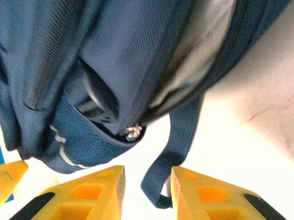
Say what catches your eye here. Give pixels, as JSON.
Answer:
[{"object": "student bag", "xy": [115, 55]}]

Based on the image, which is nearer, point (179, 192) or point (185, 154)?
point (179, 192)

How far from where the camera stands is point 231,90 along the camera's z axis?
0.348ft

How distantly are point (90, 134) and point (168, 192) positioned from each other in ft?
0.288

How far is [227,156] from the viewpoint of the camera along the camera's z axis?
0.116 m

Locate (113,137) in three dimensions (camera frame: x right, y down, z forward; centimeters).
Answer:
(-2.5, 2.1, 14.1)

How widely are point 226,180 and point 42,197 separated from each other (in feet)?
0.354

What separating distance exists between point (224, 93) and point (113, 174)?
0.079 metres

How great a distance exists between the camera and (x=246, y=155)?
0.106m

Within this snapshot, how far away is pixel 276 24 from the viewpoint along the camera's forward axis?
0.084 metres

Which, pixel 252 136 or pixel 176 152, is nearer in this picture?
pixel 252 136

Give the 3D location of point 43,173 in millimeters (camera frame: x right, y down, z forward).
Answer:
(-365, 229, 639)

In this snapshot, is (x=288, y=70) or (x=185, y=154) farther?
(x=185, y=154)

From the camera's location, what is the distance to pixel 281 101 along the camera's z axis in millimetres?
88

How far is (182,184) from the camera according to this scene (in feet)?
0.236

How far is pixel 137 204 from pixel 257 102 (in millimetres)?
184

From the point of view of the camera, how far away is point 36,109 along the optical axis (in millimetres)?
146

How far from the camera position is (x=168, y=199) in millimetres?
157
